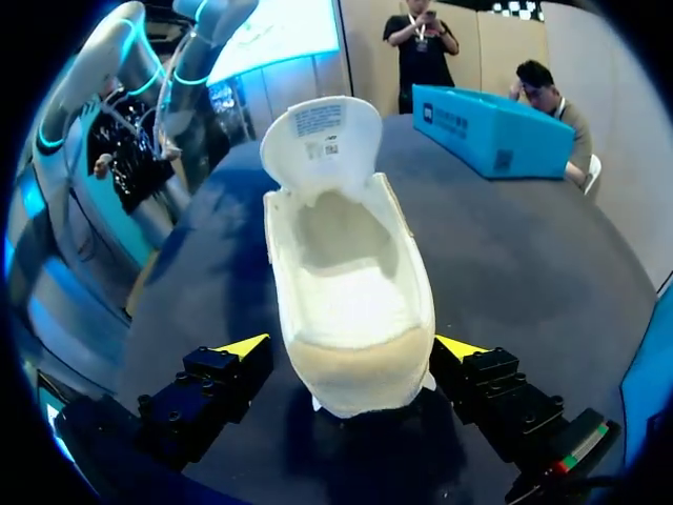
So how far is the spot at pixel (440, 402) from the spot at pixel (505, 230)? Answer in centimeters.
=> 23.2
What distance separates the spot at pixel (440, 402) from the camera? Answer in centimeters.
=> 13.6
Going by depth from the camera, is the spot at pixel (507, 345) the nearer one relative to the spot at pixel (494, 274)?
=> Yes.
